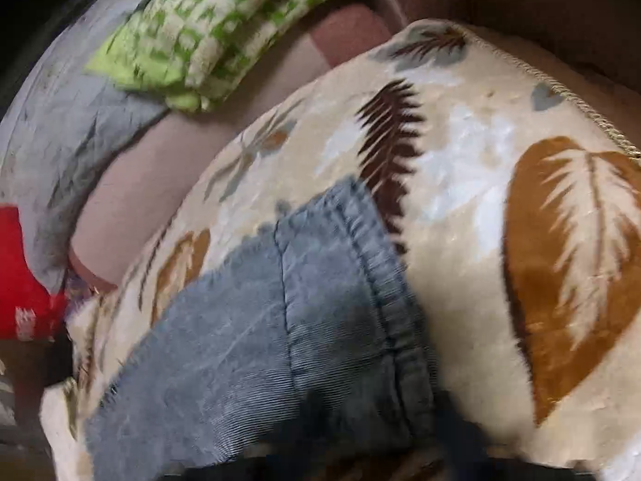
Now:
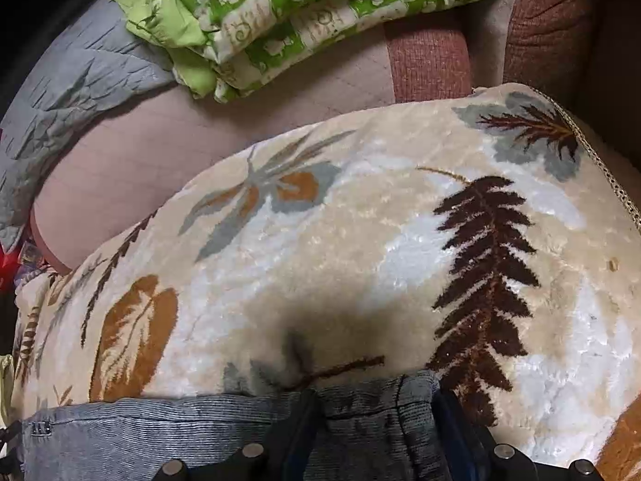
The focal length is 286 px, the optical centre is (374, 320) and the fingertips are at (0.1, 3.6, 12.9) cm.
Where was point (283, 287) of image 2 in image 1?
[272, 186]
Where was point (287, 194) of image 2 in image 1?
[269, 146]
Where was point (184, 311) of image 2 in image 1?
[214, 233]
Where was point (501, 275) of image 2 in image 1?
[398, 125]
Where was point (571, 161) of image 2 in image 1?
[459, 53]
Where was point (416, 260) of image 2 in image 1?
[345, 140]
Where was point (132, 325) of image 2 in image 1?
[179, 265]
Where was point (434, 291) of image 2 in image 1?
[357, 148]
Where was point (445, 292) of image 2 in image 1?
[364, 145]
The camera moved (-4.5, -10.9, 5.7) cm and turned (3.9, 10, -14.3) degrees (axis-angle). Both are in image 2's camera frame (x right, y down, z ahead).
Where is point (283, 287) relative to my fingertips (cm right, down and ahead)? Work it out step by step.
Match in image 1: (272, 186)
Lens distortion: too large to triangulate
Estimated depth ≈ 15.6 cm
Right of the camera ≈ -5.2 cm
Down from the camera ≈ -1.9 cm
From the fingertips = (right, down, depth) − fingertips = (-5.2, -1.9, 15.6) − (0.1, 3.6, 12.9) = (-5.3, -5.5, 2.7) cm
Between the fingers? no
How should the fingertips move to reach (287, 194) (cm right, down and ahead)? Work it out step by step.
Match in image 1: (269, 146)
Lens distortion: too large to triangulate
Estimated depth ≈ 19.3 cm
Right of the camera ≈ -6.5 cm
Down from the camera ≈ -9.5 cm
From the fingertips = (right, down, depth) − fingertips = (-6.5, -9.5, 19.3) − (0.1, 3.6, 12.9) = (-6.6, -13.1, 6.4) cm
Between the fingers? no
